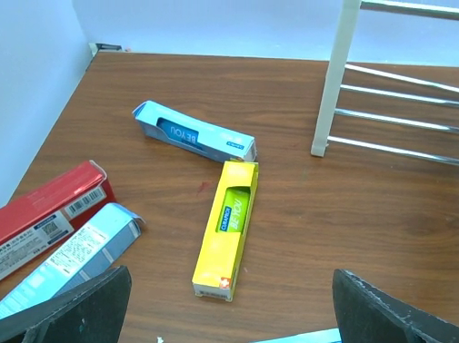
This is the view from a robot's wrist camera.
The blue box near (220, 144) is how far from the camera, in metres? Its depth is about 0.429 m.
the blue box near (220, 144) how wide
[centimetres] That'd be about 4.3 cm.
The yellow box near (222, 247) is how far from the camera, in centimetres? Depth: 35.0 cm.
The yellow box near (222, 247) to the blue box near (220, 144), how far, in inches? They're about 5.6 in apart.
